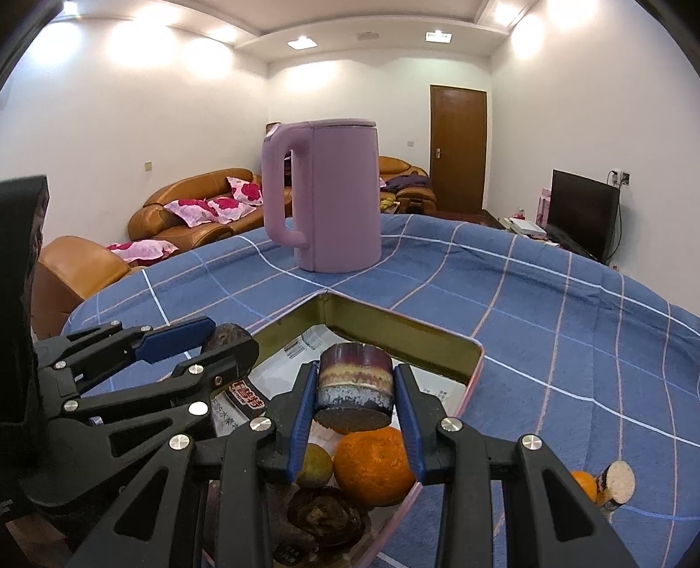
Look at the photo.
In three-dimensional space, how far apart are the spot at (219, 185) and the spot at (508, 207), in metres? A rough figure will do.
roughly 3.41 metres

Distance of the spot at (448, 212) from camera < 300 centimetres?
No.

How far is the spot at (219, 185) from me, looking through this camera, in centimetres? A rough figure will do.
Maybe 269 centimetres.

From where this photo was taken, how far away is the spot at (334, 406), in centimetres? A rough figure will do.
That's 10 centimetres.

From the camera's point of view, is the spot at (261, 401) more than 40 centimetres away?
No.

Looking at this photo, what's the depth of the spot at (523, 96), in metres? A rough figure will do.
I'd estimate 2.03 metres.

